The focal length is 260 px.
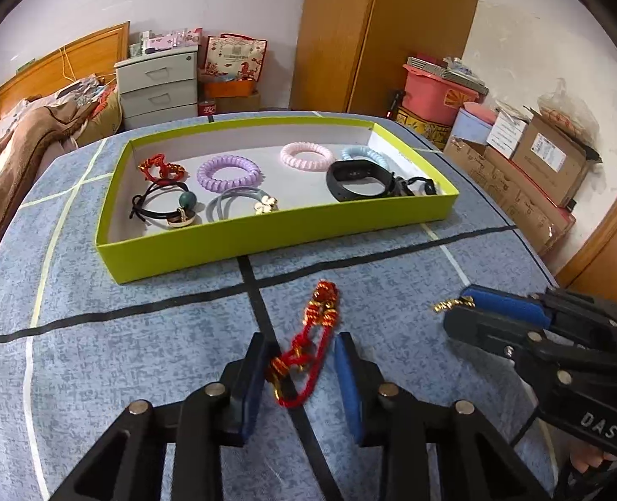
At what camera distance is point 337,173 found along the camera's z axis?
0.22 m

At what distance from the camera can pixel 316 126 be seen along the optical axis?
0.27 metres

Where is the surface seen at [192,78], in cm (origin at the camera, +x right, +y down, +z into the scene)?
(-52.1, -81.0, 91.8)

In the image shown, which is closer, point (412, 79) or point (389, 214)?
point (389, 214)

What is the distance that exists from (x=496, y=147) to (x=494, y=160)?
62mm

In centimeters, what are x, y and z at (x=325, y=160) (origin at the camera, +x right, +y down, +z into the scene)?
(1.6, -8.6, 23.8)

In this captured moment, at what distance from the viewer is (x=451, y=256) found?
0.19 metres

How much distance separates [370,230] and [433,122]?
999mm

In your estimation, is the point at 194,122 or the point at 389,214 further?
the point at 194,122

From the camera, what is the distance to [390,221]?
0.19m

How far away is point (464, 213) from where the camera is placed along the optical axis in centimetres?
24.3

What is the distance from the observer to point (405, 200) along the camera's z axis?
177 mm

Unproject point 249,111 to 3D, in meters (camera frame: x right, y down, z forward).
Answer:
(-0.346, -0.850, 1.381)

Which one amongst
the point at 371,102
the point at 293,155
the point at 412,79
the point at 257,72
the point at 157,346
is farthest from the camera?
the point at 257,72

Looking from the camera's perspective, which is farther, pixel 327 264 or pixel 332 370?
pixel 327 264

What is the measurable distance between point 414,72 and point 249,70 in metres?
0.94

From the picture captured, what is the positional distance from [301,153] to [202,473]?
0.26 m

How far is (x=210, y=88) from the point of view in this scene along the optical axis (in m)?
1.18

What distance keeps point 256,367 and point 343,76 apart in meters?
1.16

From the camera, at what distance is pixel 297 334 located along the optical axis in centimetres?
12.8

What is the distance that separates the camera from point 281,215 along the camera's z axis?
0.466ft

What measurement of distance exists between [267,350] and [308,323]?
0.03m

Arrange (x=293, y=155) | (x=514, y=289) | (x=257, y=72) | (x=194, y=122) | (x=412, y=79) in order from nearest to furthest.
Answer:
(x=514, y=289) < (x=293, y=155) < (x=194, y=122) < (x=412, y=79) < (x=257, y=72)
